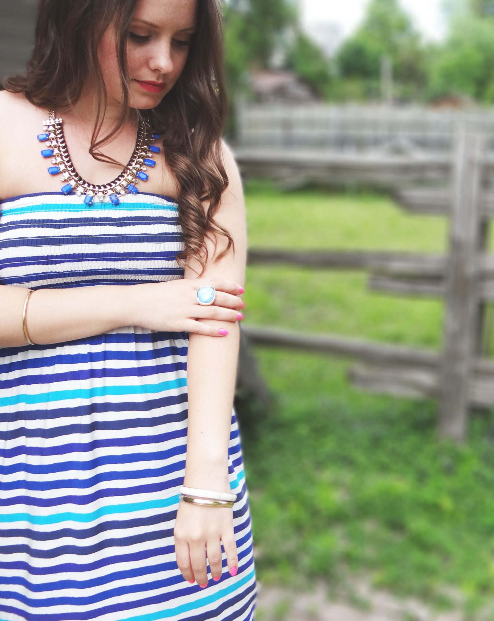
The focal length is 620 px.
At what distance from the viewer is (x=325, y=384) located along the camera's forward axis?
462cm

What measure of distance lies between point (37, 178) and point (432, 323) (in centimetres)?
515

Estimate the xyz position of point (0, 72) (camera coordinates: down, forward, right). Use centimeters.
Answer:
(-160, 413, -166)

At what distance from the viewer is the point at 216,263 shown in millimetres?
1154

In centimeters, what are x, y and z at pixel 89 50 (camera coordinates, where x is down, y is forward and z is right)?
(-46, 110, -28)

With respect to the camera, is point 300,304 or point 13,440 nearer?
point 13,440

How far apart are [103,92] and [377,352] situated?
10.5ft

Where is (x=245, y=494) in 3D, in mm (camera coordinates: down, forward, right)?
(370, 1240, -3)

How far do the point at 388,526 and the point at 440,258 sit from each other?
1.64 m

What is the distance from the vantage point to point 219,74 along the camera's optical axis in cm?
126

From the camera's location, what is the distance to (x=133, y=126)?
121 cm

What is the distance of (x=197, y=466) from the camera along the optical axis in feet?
3.44

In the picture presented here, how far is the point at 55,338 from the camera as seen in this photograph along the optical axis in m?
1.10

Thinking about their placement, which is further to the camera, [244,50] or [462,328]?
[244,50]

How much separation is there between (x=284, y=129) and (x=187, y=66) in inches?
628

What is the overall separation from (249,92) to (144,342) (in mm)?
20443

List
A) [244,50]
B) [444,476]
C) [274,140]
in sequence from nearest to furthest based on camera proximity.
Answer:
1. [444,476]
2. [274,140]
3. [244,50]

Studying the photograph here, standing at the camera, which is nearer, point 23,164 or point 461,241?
point 23,164

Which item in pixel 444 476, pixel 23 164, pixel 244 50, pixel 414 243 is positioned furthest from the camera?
pixel 244 50

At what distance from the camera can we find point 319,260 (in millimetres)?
4160

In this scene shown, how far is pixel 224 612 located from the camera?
1.15 m

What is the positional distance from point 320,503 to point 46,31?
2536 mm

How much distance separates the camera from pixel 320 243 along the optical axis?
871 centimetres
